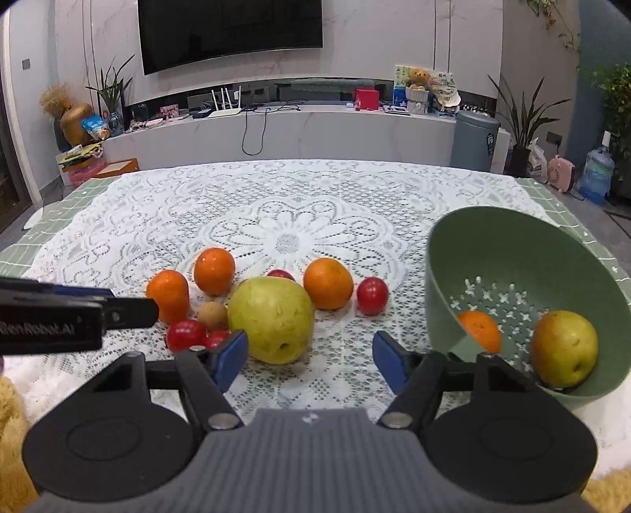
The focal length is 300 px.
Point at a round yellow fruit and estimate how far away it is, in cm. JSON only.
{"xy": [272, 309], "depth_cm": 19.1}
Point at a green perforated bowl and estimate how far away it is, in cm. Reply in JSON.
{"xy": [511, 266], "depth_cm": 25.5}
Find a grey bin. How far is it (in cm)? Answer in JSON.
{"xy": [476, 130], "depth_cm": 125.1}
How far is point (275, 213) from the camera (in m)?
0.40
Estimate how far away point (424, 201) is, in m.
0.42
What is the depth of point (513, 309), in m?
0.25
